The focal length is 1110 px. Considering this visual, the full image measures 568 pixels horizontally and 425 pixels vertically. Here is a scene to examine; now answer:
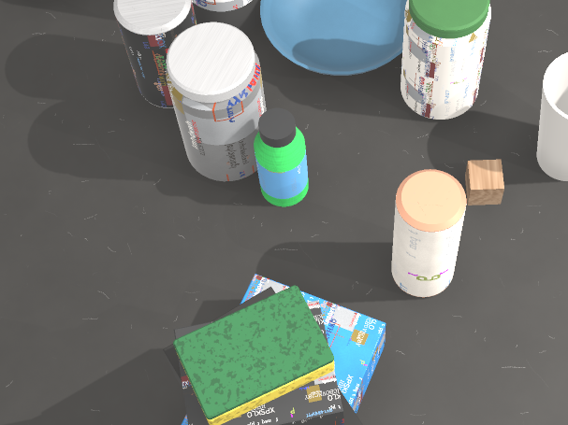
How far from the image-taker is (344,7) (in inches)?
42.13

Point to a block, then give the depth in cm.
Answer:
(484, 182), 94.6 cm

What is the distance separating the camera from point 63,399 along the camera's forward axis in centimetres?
91.1

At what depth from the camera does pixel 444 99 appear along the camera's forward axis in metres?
0.974

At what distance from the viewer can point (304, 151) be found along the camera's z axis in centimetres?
92.6

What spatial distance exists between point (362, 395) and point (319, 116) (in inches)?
10.74

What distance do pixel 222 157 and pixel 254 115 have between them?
0.053 metres

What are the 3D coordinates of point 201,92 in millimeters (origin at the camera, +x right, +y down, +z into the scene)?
(-64, -94, 869)

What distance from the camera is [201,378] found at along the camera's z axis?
0.708m

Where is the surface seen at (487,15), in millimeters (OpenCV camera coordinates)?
(169, -164, 913)

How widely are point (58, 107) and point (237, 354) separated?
0.419 m

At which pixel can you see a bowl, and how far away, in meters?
[335, 28], 1.060 meters

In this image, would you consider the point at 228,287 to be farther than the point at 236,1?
No

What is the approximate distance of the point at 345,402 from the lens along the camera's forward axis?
777 mm

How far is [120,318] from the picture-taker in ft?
3.086

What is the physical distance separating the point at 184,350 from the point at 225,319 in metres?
0.033

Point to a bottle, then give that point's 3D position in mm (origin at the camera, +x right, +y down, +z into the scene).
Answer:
(281, 158), at (-2, -45, 910)

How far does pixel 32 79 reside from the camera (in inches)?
41.65
